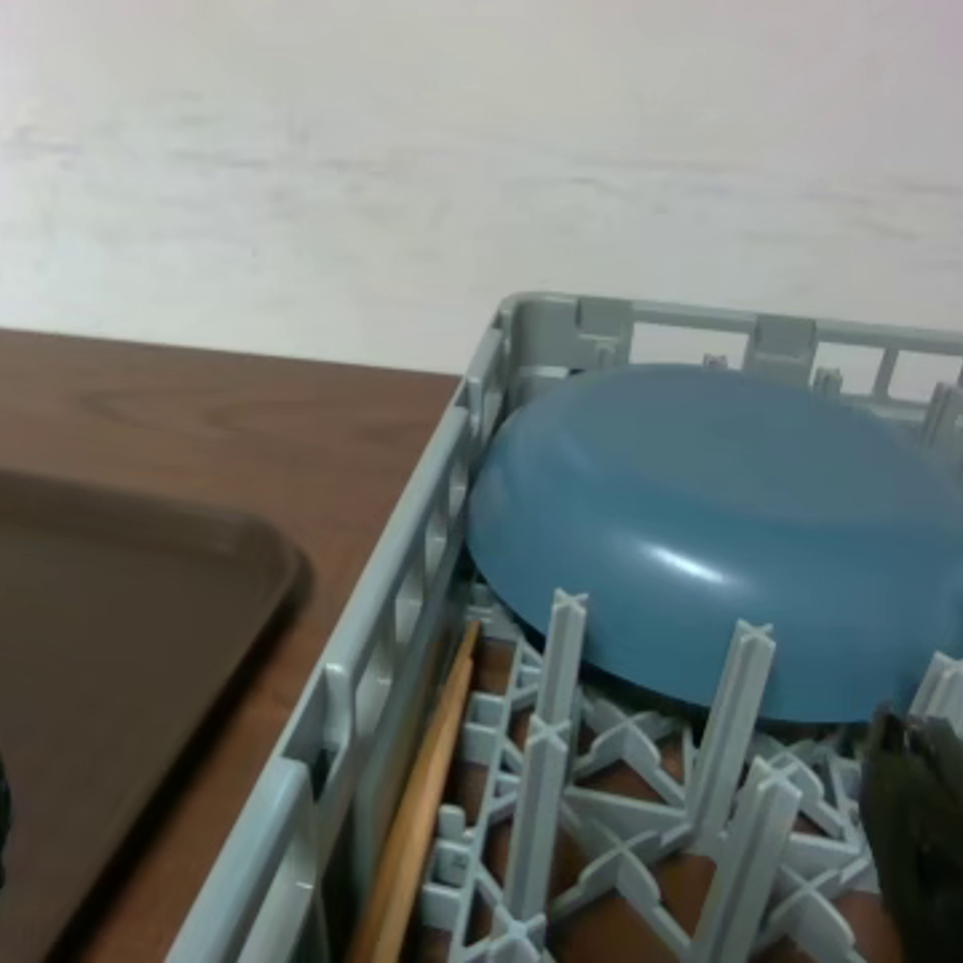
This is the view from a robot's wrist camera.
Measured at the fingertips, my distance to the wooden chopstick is 21.0 cm.
